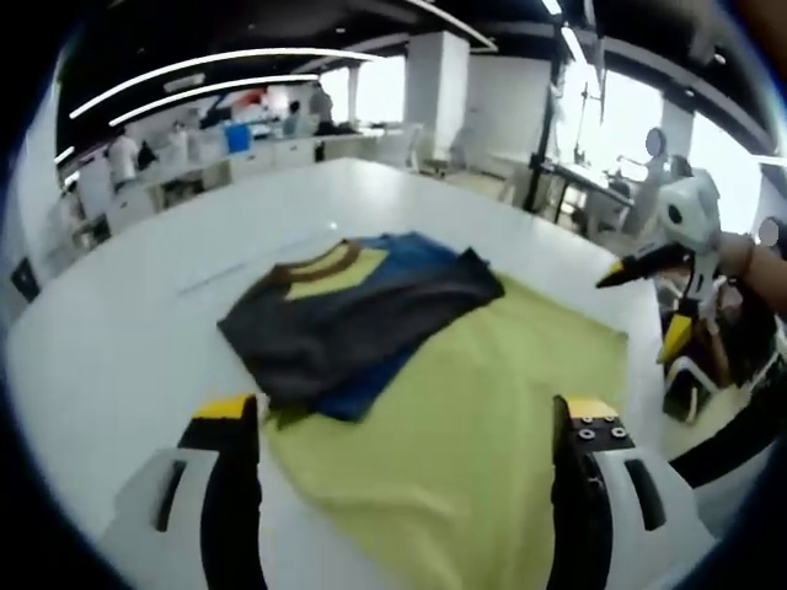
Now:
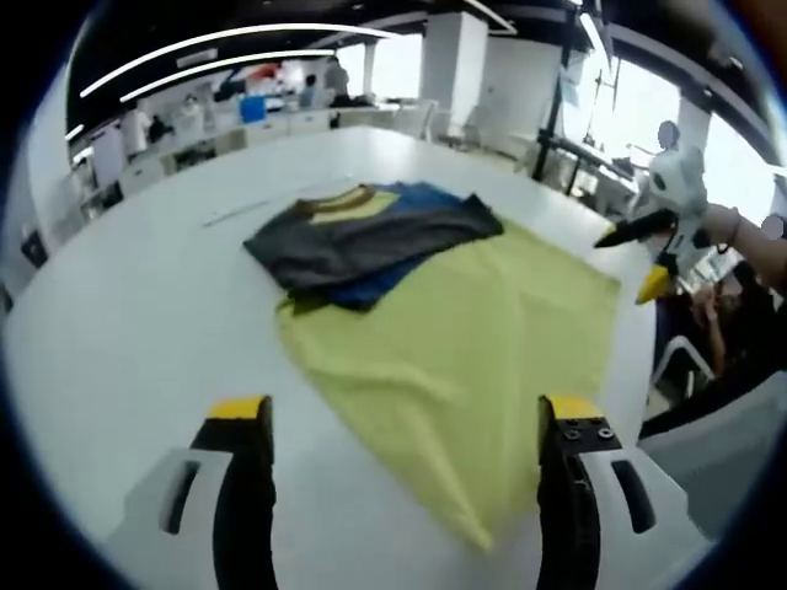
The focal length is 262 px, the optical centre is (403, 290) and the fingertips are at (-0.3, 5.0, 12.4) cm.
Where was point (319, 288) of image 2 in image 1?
[302, 397]
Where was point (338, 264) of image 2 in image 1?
[323, 360]
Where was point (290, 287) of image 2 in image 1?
[272, 394]
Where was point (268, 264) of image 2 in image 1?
[245, 359]
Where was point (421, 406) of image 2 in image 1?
[424, 526]
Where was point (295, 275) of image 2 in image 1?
[276, 381]
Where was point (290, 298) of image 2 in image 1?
[273, 410]
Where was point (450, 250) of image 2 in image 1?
[447, 327]
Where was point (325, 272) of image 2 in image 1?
[308, 373]
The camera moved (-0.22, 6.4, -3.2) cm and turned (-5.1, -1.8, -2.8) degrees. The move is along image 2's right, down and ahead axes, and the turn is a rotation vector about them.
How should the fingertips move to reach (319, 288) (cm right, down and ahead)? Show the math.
Match in image 1: (302, 397)
Lens distortion: too large to triangulate
Depth ≈ 22.2 cm
Right of the camera ≈ -7.4 cm
Down from the camera ≈ -0.2 cm
Offset = (right, down, depth) - fingertips = (-7.4, -0.2, 22.2) - (-0.3, 5.0, 12.4) = (-7.1, -5.2, 9.8) cm
Would closing now pinch that exact spot? no
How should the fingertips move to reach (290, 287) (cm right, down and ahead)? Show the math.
Match in image 1: (272, 394)
Lens distortion: too large to triangulate
Depth ≈ 21.4 cm
Right of the camera ≈ -9.8 cm
Down from the camera ≈ -0.3 cm
Offset = (right, down, depth) - fingertips = (-9.8, -0.3, 21.4) - (-0.3, 5.0, 12.4) = (-9.5, -5.3, 9.0) cm
Would closing now pinch that exact spot? no
